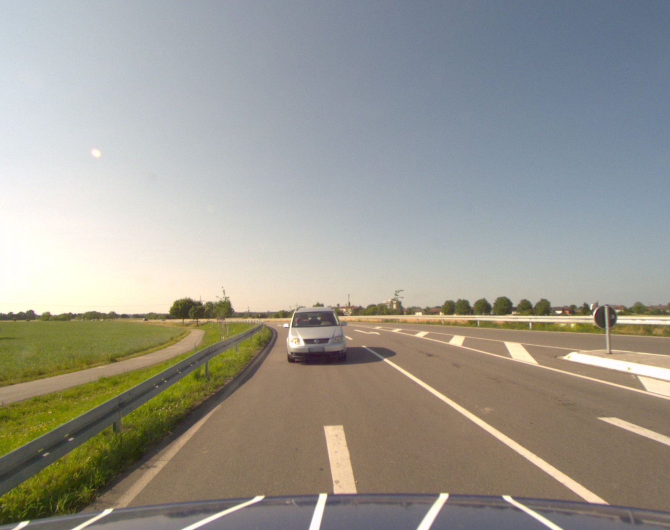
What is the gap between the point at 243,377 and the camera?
29.3 feet

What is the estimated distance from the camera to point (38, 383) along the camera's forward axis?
1423 cm

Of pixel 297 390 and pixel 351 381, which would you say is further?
pixel 351 381

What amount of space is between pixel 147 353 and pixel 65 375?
39.9 feet

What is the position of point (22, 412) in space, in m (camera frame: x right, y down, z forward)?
(-8.13, 3.79, 8.60)

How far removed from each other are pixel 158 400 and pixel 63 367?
17.4 m

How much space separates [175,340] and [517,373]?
46510mm

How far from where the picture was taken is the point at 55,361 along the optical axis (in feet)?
67.5

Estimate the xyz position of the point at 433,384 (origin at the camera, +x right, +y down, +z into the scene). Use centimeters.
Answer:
(210, 255, 745)

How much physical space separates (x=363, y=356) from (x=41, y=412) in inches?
368

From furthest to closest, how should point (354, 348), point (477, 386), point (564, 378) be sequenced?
point (354, 348) > point (564, 378) > point (477, 386)

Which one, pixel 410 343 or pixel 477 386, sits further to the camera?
pixel 410 343

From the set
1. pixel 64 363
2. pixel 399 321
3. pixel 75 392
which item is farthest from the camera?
pixel 399 321

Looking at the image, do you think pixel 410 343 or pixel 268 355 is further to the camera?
pixel 410 343

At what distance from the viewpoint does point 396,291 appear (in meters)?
46.2

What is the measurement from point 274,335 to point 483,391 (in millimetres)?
17305

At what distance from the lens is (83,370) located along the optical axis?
59.6 ft

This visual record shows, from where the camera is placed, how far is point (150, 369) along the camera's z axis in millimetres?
17662

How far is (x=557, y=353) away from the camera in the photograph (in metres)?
11.2

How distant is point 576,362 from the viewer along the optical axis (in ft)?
30.2

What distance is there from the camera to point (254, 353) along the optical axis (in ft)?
43.8

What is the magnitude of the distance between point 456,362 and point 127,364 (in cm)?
1973

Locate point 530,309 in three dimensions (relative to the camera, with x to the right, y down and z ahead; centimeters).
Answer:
(2252, 526, 4164)
